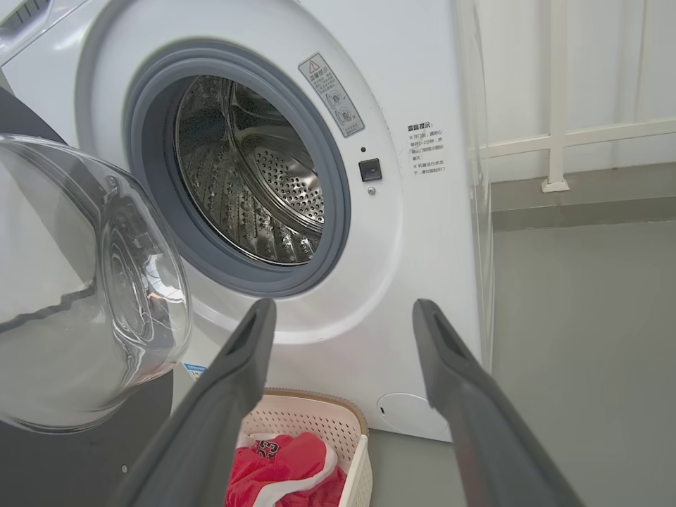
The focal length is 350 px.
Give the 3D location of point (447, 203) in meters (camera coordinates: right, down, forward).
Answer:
(0.103, -0.046, 0.326)

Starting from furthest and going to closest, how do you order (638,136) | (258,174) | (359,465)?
(638,136) → (258,174) → (359,465)

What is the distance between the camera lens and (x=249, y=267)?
54.5 centimetres

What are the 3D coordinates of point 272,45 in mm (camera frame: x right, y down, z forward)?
(-61, -197, 322)

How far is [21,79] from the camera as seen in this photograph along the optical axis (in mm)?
423

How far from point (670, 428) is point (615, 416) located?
6.6 cm

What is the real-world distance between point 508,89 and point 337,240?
0.84m

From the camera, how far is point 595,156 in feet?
3.40

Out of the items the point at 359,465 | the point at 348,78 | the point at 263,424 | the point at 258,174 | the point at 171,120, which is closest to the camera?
the point at 348,78

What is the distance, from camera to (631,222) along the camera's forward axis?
0.96m

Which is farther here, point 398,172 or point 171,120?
point 171,120

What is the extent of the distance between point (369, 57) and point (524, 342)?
62.8 cm

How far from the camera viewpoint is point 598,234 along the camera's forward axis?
953 millimetres

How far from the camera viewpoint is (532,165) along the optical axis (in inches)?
41.09

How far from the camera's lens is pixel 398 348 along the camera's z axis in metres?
0.44

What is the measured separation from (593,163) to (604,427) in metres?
0.86

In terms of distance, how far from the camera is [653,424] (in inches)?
19.04

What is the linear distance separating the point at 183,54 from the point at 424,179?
0.28 m

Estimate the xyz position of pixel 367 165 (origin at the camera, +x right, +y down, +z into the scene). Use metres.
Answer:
(0.031, -0.089, 0.353)

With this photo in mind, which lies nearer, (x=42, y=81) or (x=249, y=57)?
(x=249, y=57)

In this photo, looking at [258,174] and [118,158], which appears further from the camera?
[258,174]

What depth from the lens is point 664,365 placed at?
0.56 m

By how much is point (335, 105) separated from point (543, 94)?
2.832 feet
